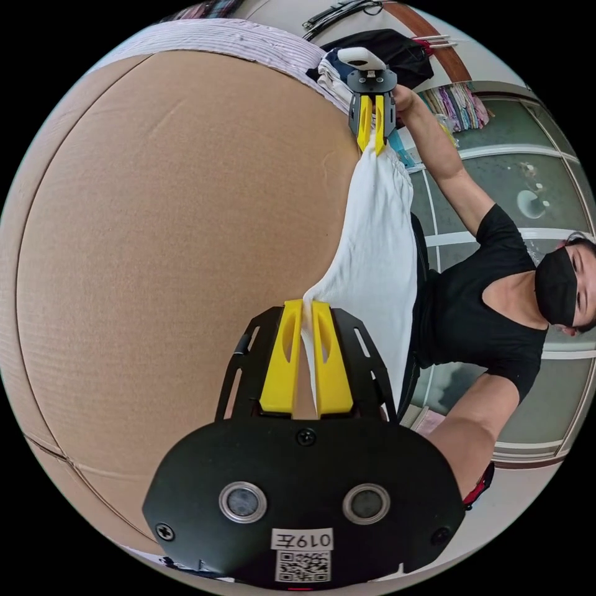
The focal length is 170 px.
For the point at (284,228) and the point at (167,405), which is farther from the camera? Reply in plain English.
The point at (284,228) is further away.
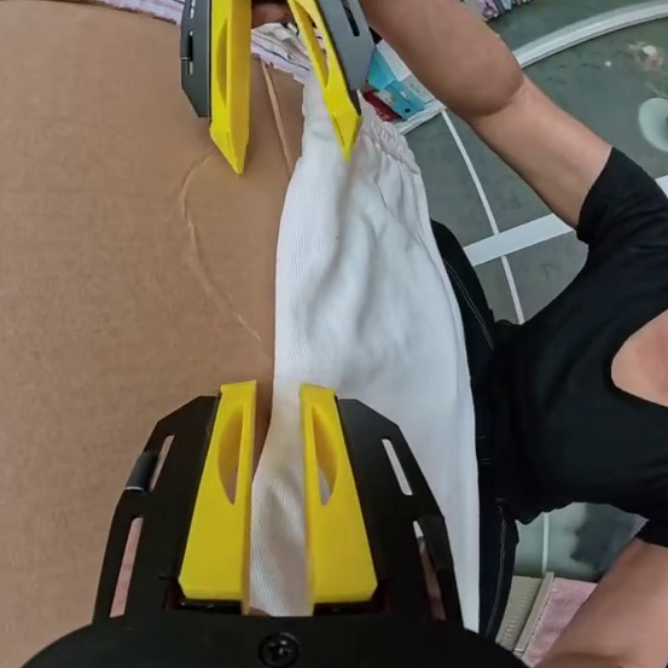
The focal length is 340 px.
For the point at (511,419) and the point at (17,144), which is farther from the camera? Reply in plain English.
The point at (511,419) is further away.
